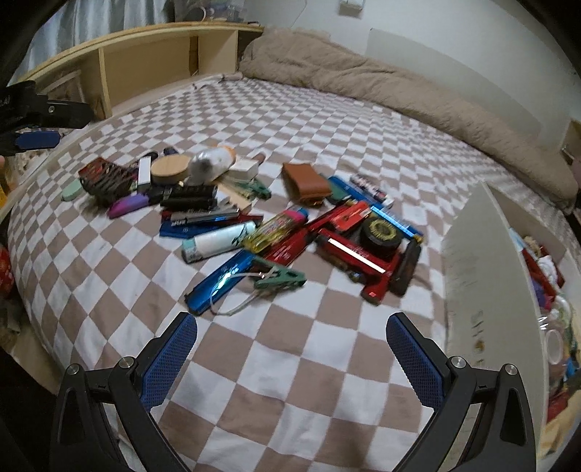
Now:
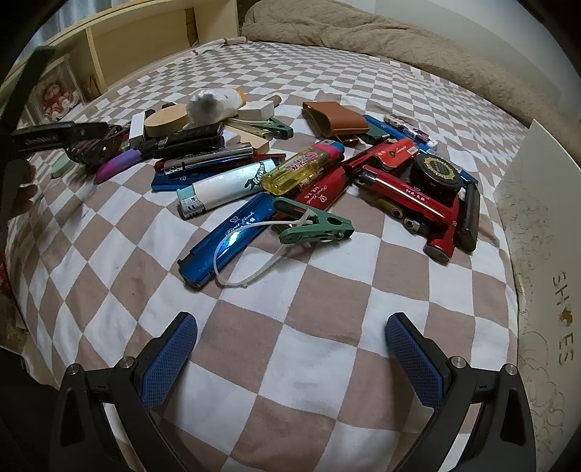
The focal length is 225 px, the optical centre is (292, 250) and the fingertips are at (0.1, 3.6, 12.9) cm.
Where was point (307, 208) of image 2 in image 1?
[274, 265]
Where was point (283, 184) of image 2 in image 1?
[258, 245]
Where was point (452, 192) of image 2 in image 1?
[392, 248]
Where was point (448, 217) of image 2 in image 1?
[383, 269]
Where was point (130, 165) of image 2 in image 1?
[139, 207]
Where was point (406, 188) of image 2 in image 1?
[351, 248]
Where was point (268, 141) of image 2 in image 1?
[251, 201]
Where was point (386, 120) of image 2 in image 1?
[351, 180]
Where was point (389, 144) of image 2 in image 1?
[346, 208]
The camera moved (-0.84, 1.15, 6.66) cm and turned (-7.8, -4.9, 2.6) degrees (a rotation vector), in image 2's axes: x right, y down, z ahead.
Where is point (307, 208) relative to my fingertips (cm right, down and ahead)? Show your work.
In image 1: (274, 265)
Lens distortion: small
Without the rotation = (274, 265) rotated by (7.8, 4.9, -2.6) degrees = (293, 235)
Parallax in y = 235 - 208 = 27 px
Pixels from centre = 235 - 250 = -15 px
Depth = (focal length × move down - pixels from centre × move ahead) / parallax = (225 × 1.15 - (-15) × 6.66) / 27 = (258.75 - (-99.9)) / 27 = 358.65 / 27 = 13.3 cm
Right of the camera = (x - centre x) × depth / focal length = (307 - 292) × 13.3 / 225 = 0.9 cm
Down from the camera = (y - centre y) × depth / focal length = (208 - 250) × 13.3 / 225 = -2.5 cm
From the fingertips = (right, down, depth) - fingertips = (0.9, -2.5, 13.3) - (0.1, 3.6, 12.9) = (0.8, -6.1, 0.4) cm
Between the fingers? no
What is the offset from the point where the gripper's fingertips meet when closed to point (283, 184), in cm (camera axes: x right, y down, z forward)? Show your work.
In image 1: (258, 245)
Lens distortion: small
Without the rotation = (258, 245) rotated by (7.8, 4.9, -2.6) degrees = (276, 215)
Parallax in y = 215 - 184 = 31 px
Pixels from centre = 215 - 250 = -35 px
Depth = (focal length × move down - pixels from centre × move ahead) / parallax = (225 × 1.15 - (-35) × 6.66) / 31 = (258.75 - (-233.1)) / 31 = 491.85 / 31 = 15.9 cm
Right of the camera ≈ -0.7 cm
Down from the camera ≈ -4.8 cm
From the fingertips = (right, down, depth) - fingertips = (-0.7, -4.8, 15.9) - (0.1, 3.6, 12.9) = (-0.8, -8.4, 3.0) cm
Between the fingers? no
